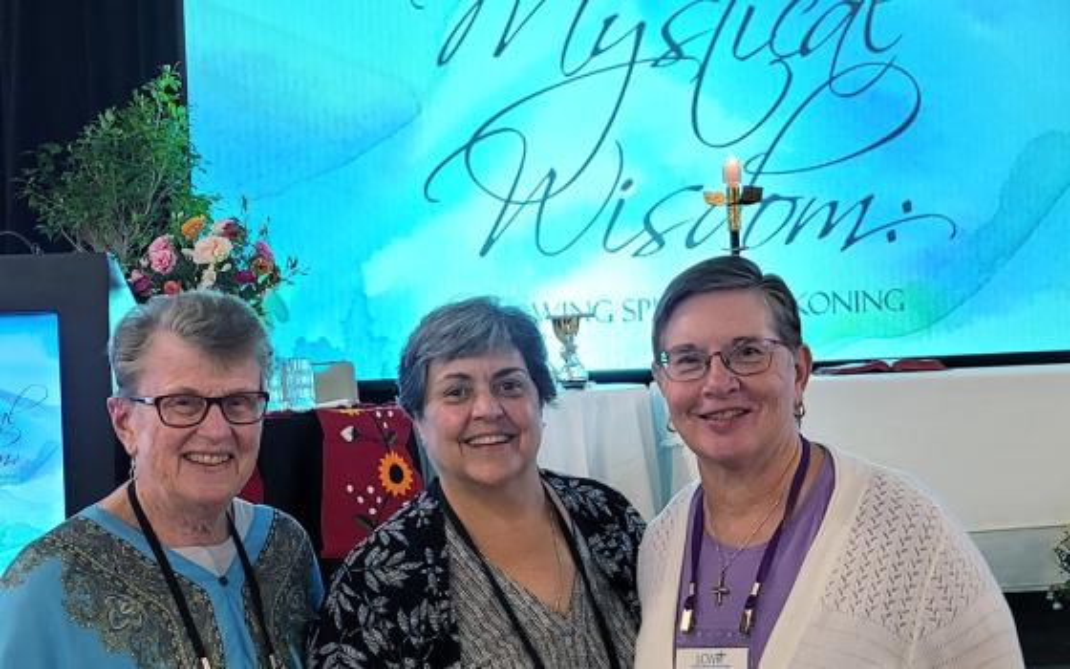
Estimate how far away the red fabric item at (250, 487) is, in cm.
288.9
